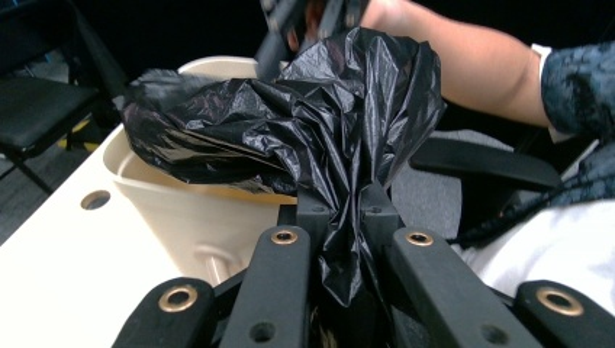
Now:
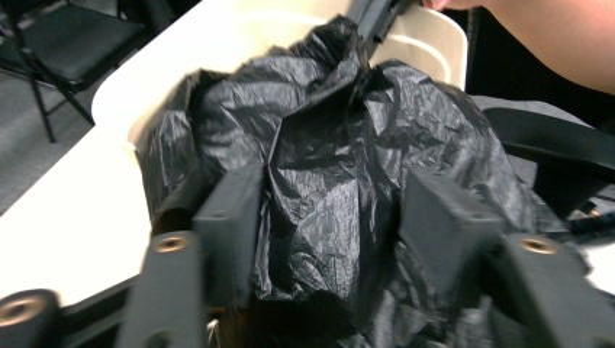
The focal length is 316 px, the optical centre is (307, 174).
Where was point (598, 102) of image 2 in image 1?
[511, 126]
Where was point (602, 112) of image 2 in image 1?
[516, 134]
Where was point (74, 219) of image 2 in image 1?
[42, 280]
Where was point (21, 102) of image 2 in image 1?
out of view
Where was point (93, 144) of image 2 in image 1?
[58, 205]
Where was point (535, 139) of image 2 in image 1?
[453, 160]
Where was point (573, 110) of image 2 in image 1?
[495, 134]
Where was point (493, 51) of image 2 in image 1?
hidden
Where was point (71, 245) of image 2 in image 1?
[40, 306]
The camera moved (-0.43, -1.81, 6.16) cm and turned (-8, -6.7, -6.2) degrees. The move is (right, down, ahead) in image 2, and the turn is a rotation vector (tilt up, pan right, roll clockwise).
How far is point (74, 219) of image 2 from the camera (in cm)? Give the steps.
In image 1: (42, 280)
Lens distortion: small
With the camera's turn undone = (42, 280) rotated by (8, 6.7, 6.2) degrees = (99, 202)
Disparity in x = 99 - 74 = 25 px
Pixels from centre = 99 - 307 = -208 px
Depth = (focal length * move right - pixels from centre * move ahead) / disparity = (316 * (-0.43) - (-208) * 6.16) / 25 = (-135.88 - (-1281.28)) / 25 = 1145.4 / 25 = 45.8 cm
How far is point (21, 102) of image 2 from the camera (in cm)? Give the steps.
In image 1: out of view, so can't triangulate
Estimated depth ≈ 156.6 cm
